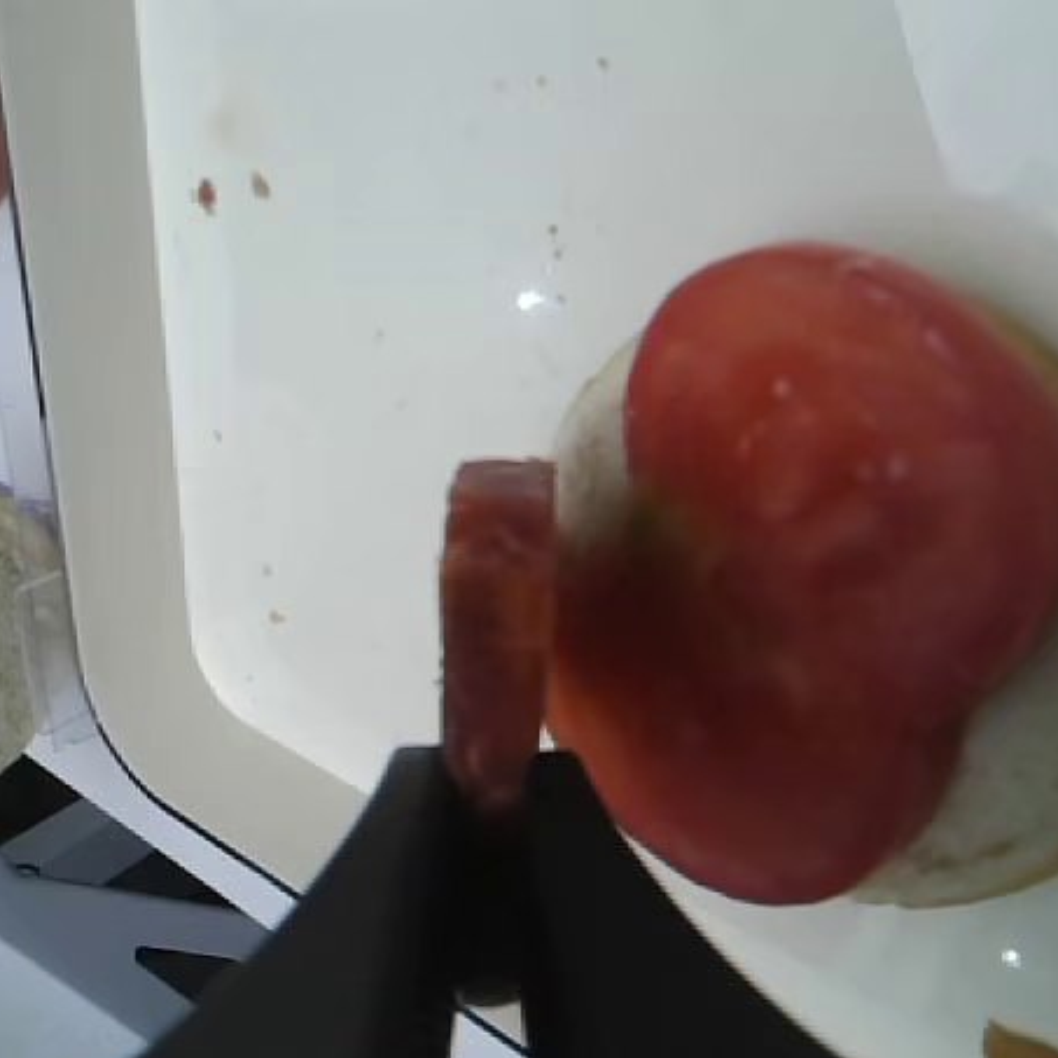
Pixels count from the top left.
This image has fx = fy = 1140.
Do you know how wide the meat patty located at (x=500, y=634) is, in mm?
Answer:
About 11 mm
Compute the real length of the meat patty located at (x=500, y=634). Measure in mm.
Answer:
About 39 mm
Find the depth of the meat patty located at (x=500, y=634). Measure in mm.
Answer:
About 112 mm
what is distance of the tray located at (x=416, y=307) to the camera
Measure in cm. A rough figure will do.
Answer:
About 19 cm
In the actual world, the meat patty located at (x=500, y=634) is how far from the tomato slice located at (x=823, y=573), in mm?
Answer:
About 44 mm
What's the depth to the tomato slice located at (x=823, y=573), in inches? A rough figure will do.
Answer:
About 5 in
